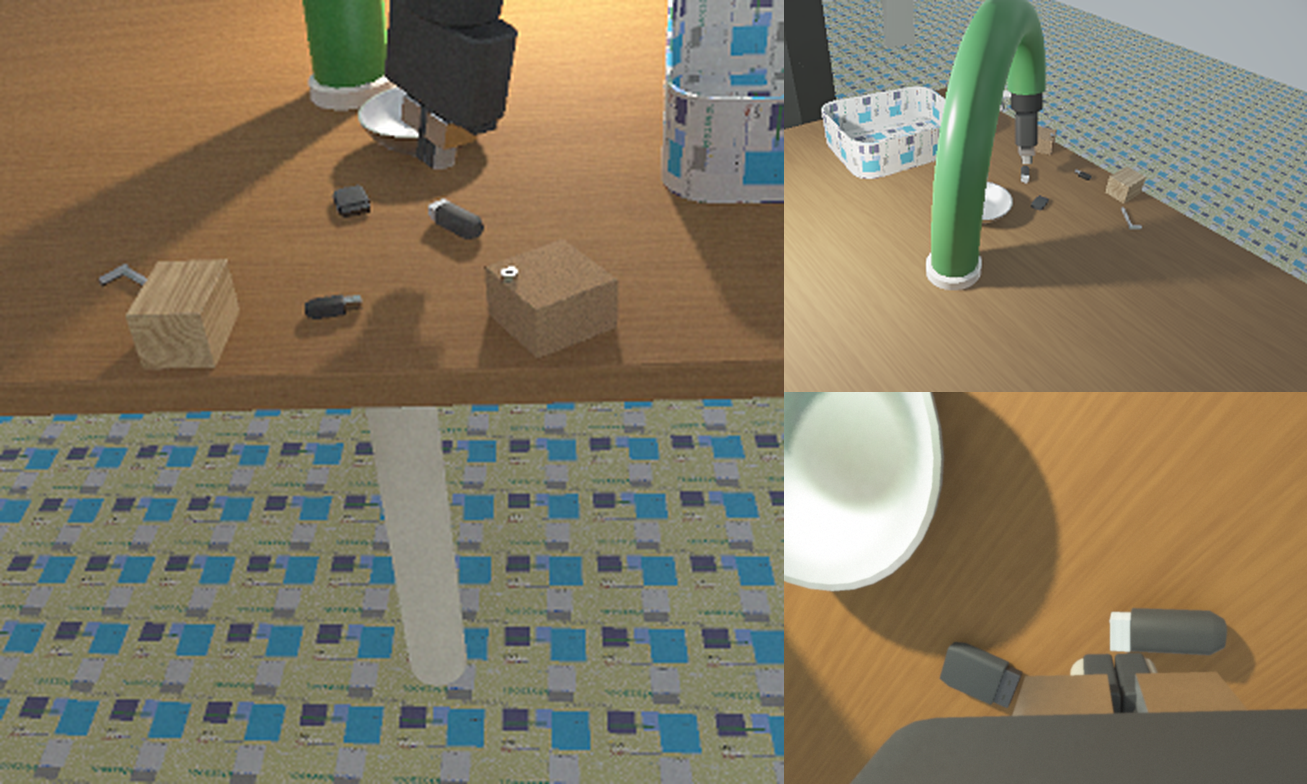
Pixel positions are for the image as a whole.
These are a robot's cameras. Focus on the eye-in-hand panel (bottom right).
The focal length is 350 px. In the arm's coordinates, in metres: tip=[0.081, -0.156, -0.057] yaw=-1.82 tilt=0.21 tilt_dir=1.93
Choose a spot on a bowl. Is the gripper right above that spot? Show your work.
Bowl: at (831, 478)
Where the gripper would land: (1120, 633)
Offset right in the image ≈ -0.138 m
Offset up in the image ≈ 0.066 m
Image right, in the arm's axes = (cos(yaw), sin(yaw)) = (cos(-1.82), sin(-1.82)) = (-0.247, -0.969)
Image up, in the arm's axes = (-sin(yaw), cos(yaw)) = (0.969, -0.247)
Move = offset right · image right + offset up · image up = -0.138 · (-0.247, -0.969) + 0.066 · (0.969, -0.247) = (0.098, 0.117) m
Target = tip + move = (0.081, -0.156) + (0.098, 0.117) = (0.179, -0.039) m
Distance to move = √(0.098² + 0.117²) = 0.153 m
Lined up (within 0.02 m)? 0.153 ≥ 0.02, so no
